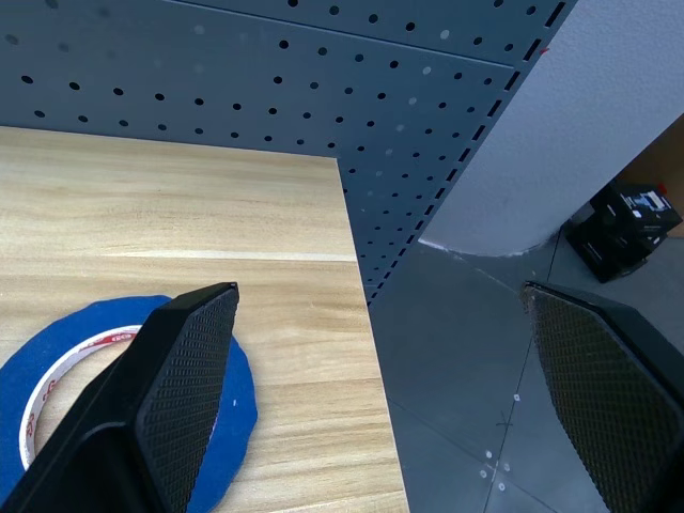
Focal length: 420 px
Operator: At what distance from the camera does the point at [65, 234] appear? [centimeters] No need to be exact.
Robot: approx. 24 centimeters
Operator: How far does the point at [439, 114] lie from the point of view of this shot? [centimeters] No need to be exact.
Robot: approx. 35 centimeters
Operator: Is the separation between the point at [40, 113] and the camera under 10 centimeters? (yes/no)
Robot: no
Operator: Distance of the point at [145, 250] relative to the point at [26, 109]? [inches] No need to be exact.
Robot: approx. 6 inches
